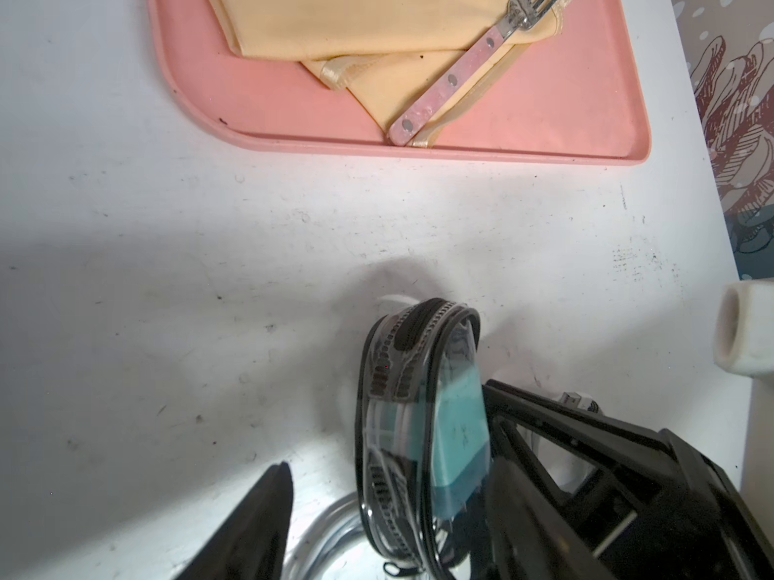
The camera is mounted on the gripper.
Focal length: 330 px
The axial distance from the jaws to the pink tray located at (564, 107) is 23.6 centimetres.
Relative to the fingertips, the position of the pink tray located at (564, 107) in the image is higher.
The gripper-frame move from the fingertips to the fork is 9.1 centimetres right, 14.1 centimetres up and 22.8 centimetres forward.
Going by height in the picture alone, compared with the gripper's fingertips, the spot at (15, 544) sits lower.
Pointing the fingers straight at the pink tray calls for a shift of 14.0 centimetres right and 8.9 centimetres up.
